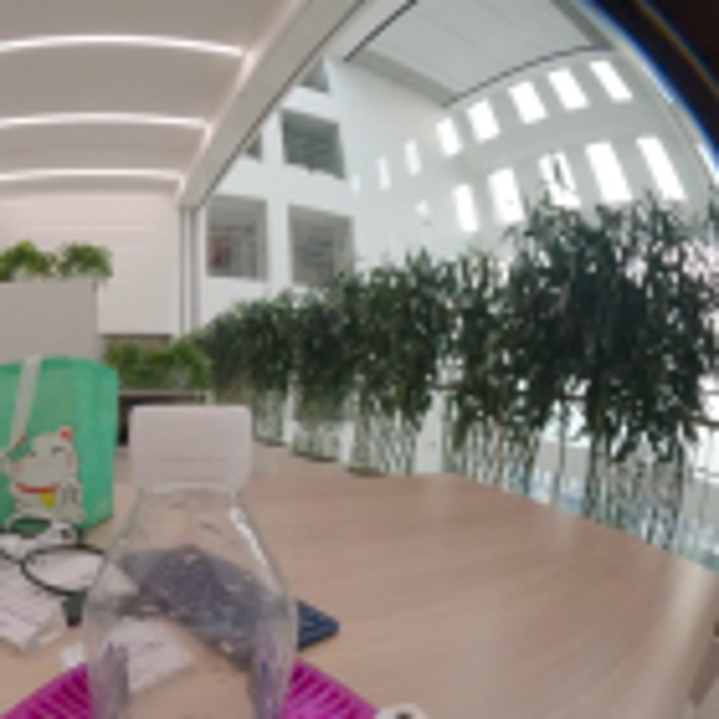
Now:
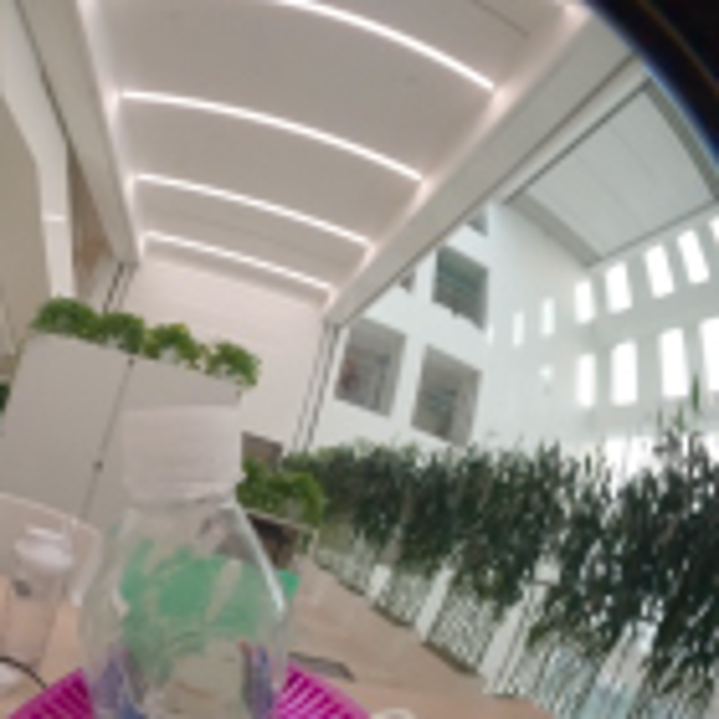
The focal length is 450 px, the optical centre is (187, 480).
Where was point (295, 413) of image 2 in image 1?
[174, 301]
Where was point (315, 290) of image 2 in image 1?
[164, 181]
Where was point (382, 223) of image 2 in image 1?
[214, 102]
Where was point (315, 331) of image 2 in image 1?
[173, 219]
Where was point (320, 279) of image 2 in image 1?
[166, 170]
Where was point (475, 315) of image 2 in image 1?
[333, 168]
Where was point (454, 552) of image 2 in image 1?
[353, 377]
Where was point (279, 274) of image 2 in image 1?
[124, 175]
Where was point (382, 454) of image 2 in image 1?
[259, 307]
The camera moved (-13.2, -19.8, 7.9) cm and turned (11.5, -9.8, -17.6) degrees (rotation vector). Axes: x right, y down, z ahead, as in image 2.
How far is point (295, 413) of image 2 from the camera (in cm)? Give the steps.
In image 1: (174, 301)
Lens distortion: too large to triangulate
Depth by eye ≈ 772.6 cm
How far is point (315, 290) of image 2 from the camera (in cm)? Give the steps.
In image 1: (164, 181)
Lens distortion: too large to triangulate
Depth by eye ≈ 760.2 cm
